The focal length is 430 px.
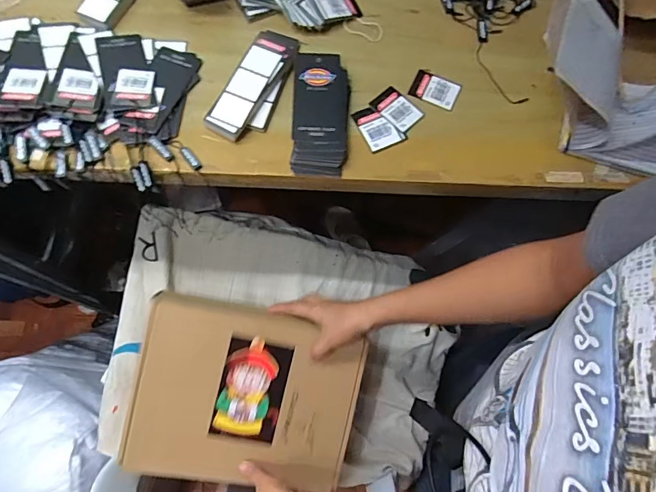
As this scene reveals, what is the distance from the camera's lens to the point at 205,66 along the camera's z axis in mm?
472

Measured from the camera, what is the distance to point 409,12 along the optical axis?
1.685ft

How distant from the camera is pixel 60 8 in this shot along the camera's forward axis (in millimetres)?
492

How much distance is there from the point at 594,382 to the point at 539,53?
0.404 meters

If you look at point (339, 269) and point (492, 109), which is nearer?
point (492, 109)

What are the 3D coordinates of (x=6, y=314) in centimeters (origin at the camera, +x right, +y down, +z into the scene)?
(-93.9, 20.0, 119.7)

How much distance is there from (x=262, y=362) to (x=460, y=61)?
0.414 meters

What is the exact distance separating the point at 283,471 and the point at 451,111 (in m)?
0.466

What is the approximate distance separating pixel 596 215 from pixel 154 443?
1.652ft

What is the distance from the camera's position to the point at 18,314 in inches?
47.32

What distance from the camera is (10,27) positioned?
0.460 m

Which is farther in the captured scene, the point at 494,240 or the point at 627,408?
the point at 494,240

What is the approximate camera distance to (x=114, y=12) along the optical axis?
0.481 m

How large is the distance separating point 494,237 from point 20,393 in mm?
939

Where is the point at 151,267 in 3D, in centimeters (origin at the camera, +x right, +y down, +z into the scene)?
(-24.7, 3.0, 58.4)

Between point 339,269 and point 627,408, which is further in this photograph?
point 339,269

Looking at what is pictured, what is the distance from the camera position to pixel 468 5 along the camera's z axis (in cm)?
51.9

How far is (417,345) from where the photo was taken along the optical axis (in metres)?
0.652

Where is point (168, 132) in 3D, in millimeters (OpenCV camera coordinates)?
(-164, -115, 436)

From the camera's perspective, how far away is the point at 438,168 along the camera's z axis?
0.449 m

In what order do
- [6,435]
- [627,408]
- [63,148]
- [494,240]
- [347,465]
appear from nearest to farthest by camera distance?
[627,408], [63,148], [347,465], [6,435], [494,240]

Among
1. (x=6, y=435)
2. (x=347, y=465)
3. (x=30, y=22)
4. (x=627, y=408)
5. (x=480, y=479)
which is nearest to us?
(x=627, y=408)

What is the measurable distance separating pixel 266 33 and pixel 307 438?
0.480m
